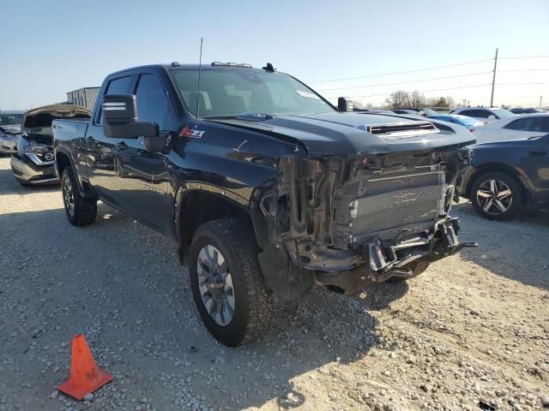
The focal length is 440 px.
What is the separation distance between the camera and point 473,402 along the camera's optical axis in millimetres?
2627

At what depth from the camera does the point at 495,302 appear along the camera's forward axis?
152 inches

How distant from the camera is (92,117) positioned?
18.0 feet

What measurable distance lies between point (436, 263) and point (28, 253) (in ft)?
15.7

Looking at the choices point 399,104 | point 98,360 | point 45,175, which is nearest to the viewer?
point 98,360

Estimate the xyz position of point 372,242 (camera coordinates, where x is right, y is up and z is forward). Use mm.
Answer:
(612, -233, 2742)

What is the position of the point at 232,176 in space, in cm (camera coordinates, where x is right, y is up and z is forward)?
(-28, 19, 292)

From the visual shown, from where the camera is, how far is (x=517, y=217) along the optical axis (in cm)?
650

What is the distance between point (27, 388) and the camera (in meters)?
2.80

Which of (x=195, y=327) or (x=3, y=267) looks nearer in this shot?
(x=195, y=327)

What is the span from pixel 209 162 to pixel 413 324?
205 centimetres

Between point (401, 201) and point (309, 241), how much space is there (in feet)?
2.43

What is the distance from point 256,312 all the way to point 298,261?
0.53m

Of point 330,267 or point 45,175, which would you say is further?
point 45,175

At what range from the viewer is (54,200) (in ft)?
28.3

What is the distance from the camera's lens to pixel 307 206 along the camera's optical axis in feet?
8.60

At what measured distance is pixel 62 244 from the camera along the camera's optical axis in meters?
5.71

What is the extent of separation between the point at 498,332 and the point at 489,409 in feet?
3.13

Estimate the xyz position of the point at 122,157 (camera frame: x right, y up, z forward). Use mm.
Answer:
(-1526, 477, 4410)

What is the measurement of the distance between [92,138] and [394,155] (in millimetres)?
3858

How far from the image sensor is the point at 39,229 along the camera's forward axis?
6.44 m

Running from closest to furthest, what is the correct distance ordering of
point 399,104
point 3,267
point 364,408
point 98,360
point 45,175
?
point 364,408
point 98,360
point 3,267
point 45,175
point 399,104

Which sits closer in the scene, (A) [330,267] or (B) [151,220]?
(A) [330,267]
